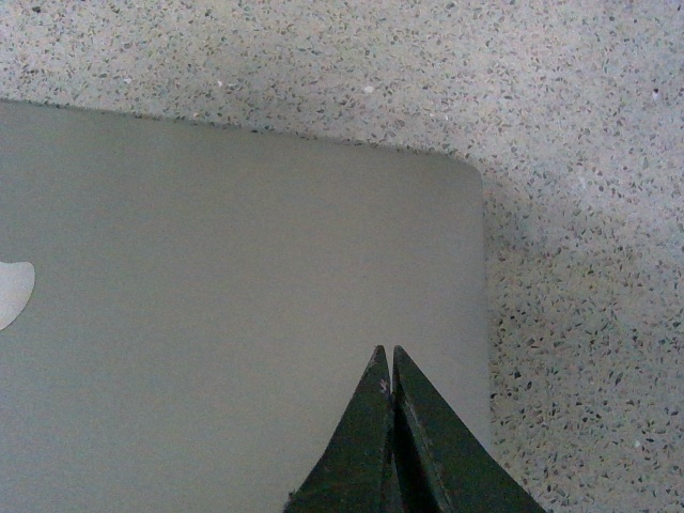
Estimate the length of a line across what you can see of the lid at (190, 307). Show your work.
Physical size ≈ 19.3 cm
Edges: (27, 307), (485, 307)
Size in the image = 485 - 27 = 458 px
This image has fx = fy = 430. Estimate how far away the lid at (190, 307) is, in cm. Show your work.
Depth = focal length * physical size / size in the image = 430 * 19.3 / 458 = 18.1 cm
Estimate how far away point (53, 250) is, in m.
0.185
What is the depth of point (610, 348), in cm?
17.3
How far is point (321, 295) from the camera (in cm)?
17.2
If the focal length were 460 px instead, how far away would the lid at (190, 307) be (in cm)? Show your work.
Depth = focal length * physical size / size in the image = 460 * 19.3 / 458 = 19.4 cm
